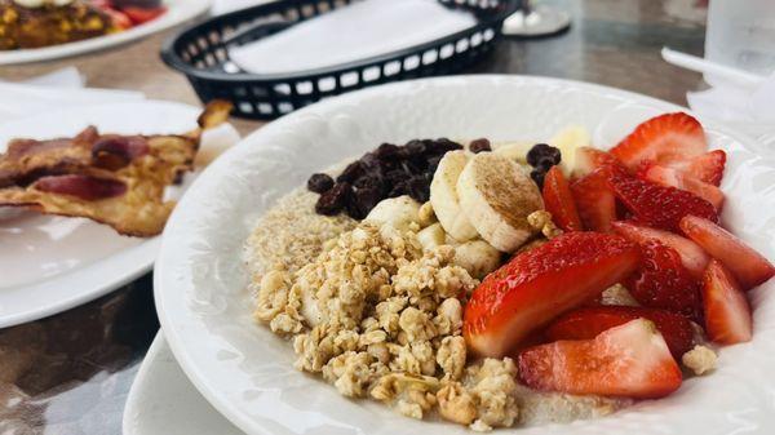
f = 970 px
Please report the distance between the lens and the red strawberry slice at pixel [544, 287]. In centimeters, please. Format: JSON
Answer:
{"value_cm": 24.9}
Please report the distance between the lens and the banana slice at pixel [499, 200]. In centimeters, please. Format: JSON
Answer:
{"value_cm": 28.4}
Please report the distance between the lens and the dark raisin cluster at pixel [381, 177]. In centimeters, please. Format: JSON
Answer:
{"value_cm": 32.0}
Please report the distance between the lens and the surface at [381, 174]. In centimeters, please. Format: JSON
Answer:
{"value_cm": 32.2}
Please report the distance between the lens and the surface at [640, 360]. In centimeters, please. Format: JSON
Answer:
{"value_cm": 23.6}
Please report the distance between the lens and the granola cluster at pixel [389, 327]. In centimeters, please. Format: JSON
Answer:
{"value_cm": 25.6}
